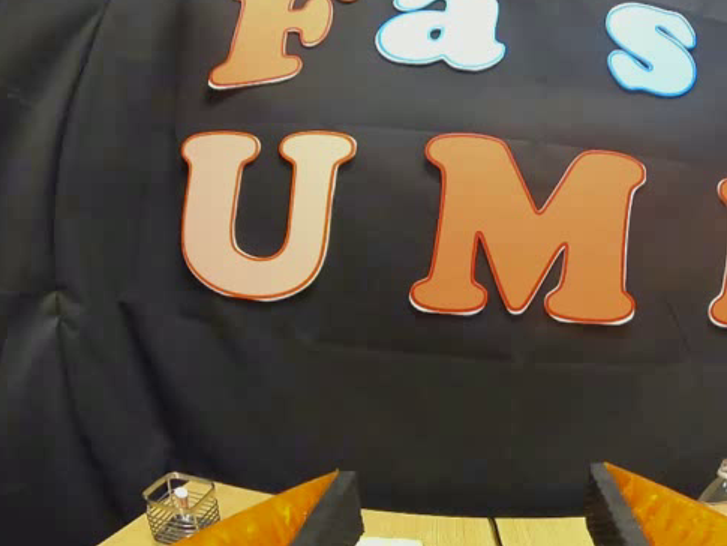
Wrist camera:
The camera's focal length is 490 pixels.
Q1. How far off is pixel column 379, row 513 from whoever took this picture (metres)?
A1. Approximately 0.646 metres

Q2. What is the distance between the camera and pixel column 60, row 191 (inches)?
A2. Approximately 28.7 inches

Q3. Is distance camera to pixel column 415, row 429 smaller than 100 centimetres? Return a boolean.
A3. True

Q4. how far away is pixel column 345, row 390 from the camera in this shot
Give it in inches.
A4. Approximately 28.2 inches

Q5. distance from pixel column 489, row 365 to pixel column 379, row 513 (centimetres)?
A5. Approximately 31.3 centimetres

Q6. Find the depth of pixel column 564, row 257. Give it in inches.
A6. Approximately 25.6 inches

